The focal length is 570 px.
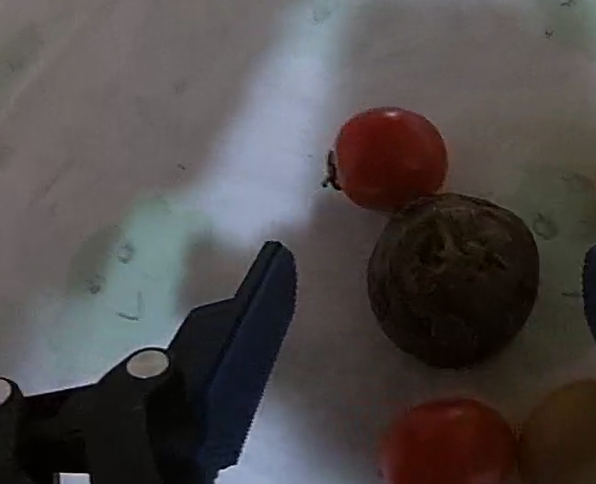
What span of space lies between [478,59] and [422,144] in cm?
5.1

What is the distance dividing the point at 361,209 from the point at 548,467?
0.279 ft

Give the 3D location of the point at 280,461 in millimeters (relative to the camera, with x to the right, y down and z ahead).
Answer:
(-7, 53, 131)

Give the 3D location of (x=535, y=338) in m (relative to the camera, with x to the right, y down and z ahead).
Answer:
(0.054, 0.024, 0.123)

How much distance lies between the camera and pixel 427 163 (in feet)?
0.443

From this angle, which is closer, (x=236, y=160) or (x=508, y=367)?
(x=508, y=367)

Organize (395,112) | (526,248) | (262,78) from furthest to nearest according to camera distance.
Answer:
(262,78)
(395,112)
(526,248)

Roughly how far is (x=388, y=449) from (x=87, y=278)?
110 mm

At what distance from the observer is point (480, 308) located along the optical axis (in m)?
0.113

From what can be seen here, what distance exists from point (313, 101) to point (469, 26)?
2.32 inches

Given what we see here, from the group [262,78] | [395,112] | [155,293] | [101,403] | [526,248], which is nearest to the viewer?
[101,403]

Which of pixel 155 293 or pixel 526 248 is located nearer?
pixel 526 248

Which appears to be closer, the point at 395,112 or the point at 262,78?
the point at 395,112

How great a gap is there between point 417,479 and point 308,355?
4.8cm

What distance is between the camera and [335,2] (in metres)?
0.198

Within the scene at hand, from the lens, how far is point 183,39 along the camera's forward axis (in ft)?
0.705

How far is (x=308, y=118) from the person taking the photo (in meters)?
0.174

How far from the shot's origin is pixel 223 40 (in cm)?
20.7

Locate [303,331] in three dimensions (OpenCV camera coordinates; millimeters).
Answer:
(1, 23, 144)

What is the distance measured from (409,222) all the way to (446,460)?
2.11 inches

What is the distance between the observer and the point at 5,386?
0.277 ft

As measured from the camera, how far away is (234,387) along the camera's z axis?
92 millimetres

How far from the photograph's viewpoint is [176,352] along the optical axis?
3.64 inches
